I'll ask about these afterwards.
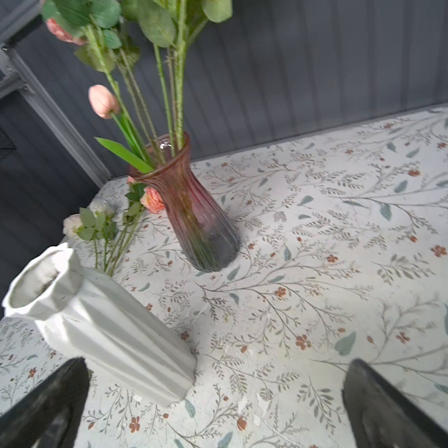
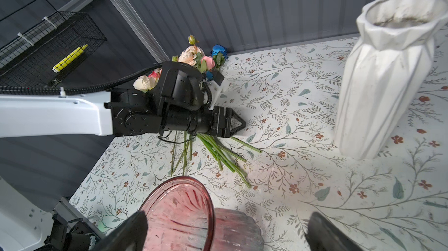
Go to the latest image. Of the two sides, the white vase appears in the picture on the right.
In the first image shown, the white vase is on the left.
